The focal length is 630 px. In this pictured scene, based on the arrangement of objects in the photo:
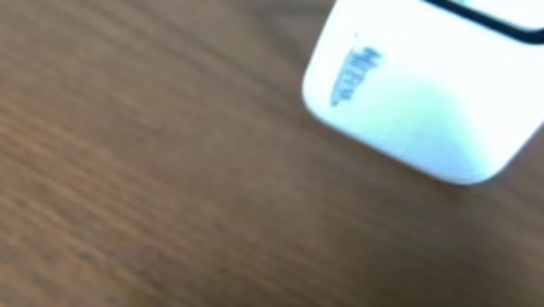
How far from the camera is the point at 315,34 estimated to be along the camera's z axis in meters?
0.32

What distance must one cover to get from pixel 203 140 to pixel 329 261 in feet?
0.24

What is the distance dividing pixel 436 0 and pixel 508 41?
2.8 cm

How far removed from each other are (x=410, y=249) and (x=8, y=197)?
0.540ft

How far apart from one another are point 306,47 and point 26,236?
0.16 metres

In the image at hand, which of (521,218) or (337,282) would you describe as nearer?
(337,282)

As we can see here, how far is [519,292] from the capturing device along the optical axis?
0.27 m

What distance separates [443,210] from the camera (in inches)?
11.05

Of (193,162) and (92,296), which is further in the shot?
(193,162)

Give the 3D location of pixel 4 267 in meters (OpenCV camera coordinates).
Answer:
(-0.102, 0.043, 0.225)

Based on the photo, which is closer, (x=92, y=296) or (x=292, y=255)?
(x=92, y=296)

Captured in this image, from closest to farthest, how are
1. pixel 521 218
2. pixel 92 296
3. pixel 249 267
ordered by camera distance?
pixel 92 296 < pixel 249 267 < pixel 521 218

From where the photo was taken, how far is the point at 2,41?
0.932ft

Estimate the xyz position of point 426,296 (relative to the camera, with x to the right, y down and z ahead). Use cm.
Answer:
(5.9, 5.6, 25.6)

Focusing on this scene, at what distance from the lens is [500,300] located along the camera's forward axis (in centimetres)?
26.2

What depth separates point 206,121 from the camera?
0.925ft

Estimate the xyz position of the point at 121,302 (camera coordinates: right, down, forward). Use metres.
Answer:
(-0.056, 0.056, 0.228)

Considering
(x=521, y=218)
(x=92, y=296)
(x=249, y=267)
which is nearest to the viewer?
(x=92, y=296)

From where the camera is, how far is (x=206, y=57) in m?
0.30

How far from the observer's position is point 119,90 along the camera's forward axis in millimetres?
282

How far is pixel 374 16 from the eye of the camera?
0.804ft

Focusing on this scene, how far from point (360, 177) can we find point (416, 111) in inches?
1.58

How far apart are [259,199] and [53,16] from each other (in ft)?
0.44
